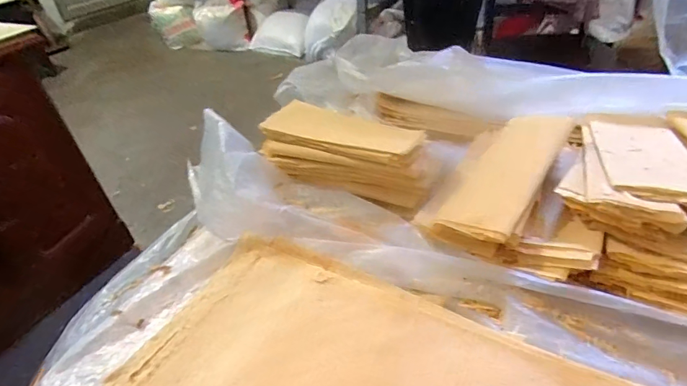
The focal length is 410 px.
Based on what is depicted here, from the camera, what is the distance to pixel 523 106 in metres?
0.751

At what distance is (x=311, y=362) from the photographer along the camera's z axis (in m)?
0.466

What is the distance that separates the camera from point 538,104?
2.435ft

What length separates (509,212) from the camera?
518 millimetres

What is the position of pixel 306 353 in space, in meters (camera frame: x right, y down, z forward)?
(-0.042, 0.183, 0.474)

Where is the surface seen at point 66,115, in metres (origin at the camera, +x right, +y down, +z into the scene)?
(-1.452, -0.407, 2.227)

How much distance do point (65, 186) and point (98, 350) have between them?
2.683 ft

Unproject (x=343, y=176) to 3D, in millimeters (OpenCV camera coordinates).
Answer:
(0, -28, 684)

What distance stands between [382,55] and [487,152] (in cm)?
50.3

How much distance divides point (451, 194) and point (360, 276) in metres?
0.184

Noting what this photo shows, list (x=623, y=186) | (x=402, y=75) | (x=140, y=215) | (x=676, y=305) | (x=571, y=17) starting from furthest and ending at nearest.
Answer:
1. (x=140, y=215)
2. (x=571, y=17)
3. (x=402, y=75)
4. (x=623, y=186)
5. (x=676, y=305)

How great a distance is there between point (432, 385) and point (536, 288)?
17.1cm

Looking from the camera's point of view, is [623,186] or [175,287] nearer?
[623,186]

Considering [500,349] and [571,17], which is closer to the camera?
[500,349]

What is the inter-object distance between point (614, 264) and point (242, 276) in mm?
477

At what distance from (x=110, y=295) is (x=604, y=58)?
5.279 ft

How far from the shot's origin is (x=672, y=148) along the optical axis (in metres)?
0.581

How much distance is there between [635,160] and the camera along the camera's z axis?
565 mm

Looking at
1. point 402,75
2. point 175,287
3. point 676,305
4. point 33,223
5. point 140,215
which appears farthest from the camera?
point 140,215

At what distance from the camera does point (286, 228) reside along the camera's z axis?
1.992 ft

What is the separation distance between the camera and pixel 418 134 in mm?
683

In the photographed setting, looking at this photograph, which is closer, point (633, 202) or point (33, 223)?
point (633, 202)

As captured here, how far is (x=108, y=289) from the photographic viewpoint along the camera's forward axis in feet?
2.074
